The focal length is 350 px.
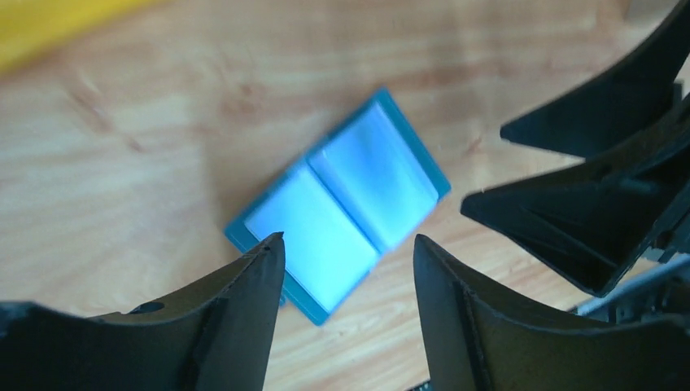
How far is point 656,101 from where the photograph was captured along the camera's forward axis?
18.9 cm

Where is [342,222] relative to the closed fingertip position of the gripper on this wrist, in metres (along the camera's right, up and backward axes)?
(-0.005, 0.000, -0.107)

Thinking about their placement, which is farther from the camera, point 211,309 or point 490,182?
point 490,182

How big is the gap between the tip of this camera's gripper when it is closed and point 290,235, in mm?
98

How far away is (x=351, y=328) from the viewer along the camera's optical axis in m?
0.290

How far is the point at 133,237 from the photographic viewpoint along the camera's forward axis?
0.732ft

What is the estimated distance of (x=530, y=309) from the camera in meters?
0.075

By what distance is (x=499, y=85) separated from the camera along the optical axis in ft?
1.014

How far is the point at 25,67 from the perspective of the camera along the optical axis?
0.631ft

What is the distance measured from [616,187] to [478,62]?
0.194 meters

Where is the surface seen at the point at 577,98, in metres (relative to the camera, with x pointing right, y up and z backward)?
(0.135, 0.060, -0.208)

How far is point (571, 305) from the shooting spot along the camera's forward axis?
387mm

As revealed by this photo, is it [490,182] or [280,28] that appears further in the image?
[490,182]

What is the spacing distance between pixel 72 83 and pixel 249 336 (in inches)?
7.86

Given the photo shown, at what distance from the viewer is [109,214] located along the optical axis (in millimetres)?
217

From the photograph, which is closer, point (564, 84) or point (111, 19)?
point (111, 19)

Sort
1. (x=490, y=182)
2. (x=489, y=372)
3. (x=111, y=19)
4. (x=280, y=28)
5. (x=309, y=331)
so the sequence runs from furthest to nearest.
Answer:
(x=490, y=182)
(x=309, y=331)
(x=280, y=28)
(x=111, y=19)
(x=489, y=372)

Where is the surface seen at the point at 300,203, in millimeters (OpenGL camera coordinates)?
(-35, -3, -241)

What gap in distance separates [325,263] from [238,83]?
0.137 metres

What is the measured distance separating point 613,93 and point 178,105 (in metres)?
0.259

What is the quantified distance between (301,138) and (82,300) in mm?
174

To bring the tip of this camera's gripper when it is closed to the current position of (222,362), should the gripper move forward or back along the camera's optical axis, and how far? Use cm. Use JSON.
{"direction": "back", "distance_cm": 7.4}

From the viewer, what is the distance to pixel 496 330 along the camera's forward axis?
2.50 inches

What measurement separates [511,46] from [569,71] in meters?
0.077

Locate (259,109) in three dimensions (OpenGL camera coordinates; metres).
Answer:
(-0.063, 0.061, -0.240)

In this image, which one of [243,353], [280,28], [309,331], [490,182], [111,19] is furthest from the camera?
[490,182]

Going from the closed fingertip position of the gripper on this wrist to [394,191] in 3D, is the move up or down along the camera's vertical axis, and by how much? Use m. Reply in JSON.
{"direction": "up", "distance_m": 0.024}
